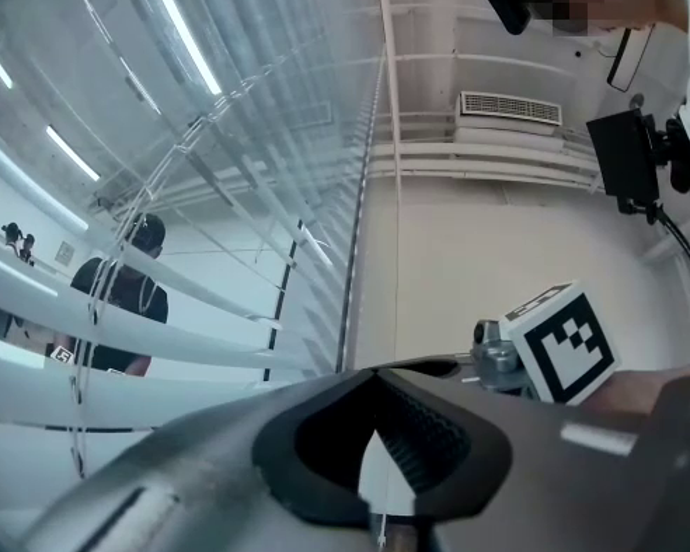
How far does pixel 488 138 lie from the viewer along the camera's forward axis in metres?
1.420

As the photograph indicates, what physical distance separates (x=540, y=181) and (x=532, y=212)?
0.374 metres

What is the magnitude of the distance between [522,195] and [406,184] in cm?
142.8

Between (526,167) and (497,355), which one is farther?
(526,167)

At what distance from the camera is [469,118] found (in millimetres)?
1363

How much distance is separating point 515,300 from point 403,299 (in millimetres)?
1026

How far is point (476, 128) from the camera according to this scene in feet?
4.664

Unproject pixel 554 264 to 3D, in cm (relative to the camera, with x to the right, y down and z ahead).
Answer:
(207.9, -7.4, 153.0)

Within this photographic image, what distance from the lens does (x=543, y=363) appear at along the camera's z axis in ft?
0.288

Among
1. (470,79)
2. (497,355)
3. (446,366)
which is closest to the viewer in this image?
(497,355)

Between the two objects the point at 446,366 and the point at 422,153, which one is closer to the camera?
the point at 446,366

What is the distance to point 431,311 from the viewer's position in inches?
65.34

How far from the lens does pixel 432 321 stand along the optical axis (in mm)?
1629

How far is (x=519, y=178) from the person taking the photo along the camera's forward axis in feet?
5.157

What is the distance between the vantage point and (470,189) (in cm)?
203.0

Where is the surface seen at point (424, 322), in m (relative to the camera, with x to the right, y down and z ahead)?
(0.638, 0.392, 1.637)

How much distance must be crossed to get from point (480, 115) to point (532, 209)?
125.3cm

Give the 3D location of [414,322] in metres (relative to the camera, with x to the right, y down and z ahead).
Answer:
(0.559, 0.391, 1.654)

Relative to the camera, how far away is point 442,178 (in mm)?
2156

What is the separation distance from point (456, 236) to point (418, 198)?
23.70 inches

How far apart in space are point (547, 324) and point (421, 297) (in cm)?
171.9

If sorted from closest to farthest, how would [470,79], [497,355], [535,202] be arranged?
[497,355] < [470,79] < [535,202]

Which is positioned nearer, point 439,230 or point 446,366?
point 446,366
